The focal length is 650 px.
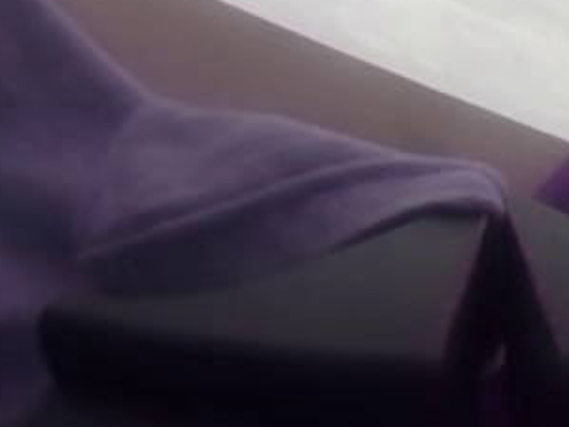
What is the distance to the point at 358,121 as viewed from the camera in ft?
1.08

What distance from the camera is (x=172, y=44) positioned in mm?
343

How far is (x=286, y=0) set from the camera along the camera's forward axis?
23.55 inches

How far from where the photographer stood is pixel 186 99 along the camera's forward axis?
1.067 ft

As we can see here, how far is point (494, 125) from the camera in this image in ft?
1.10
